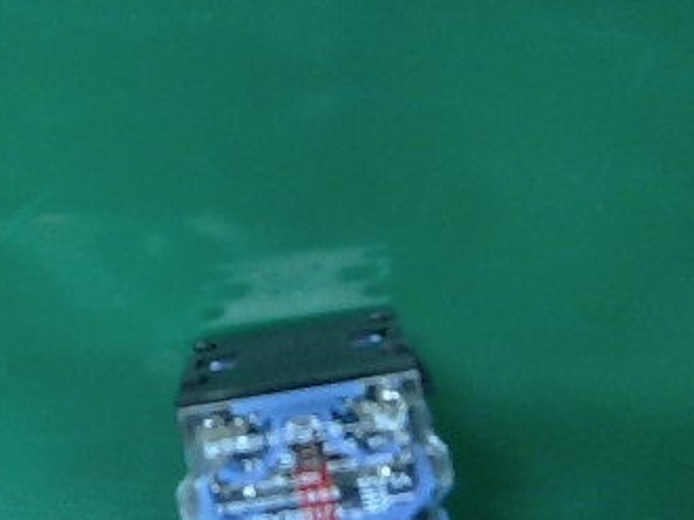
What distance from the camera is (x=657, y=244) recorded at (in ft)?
0.519

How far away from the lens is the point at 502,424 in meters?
0.167

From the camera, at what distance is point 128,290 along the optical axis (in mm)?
158

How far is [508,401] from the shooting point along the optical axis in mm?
166

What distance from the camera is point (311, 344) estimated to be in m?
0.152

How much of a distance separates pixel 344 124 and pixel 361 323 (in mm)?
32

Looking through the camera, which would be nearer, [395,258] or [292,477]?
[292,477]

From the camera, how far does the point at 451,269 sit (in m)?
0.159

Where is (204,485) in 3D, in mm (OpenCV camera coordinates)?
(-20, 32, 135)

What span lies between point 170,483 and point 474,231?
0.223 ft

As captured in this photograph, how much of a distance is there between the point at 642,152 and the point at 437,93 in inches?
1.30

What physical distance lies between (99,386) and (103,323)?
12 millimetres

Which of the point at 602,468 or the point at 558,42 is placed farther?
the point at 602,468

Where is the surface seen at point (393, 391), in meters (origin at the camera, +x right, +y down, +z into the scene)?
(0.006, 0.019, 0.140)

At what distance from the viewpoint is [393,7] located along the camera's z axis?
0.146 meters

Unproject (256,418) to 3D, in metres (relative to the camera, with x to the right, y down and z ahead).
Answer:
(-0.013, 0.023, 0.139)

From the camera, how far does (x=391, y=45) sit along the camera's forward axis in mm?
147

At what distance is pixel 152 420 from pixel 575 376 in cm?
7.1

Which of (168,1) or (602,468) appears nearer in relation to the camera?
(168,1)

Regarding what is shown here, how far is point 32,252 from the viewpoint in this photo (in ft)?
0.508

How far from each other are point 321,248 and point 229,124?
0.98 inches
